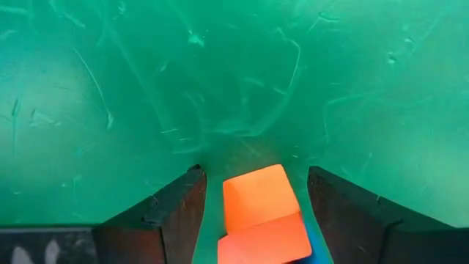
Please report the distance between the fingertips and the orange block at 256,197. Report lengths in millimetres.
11 millimetres.

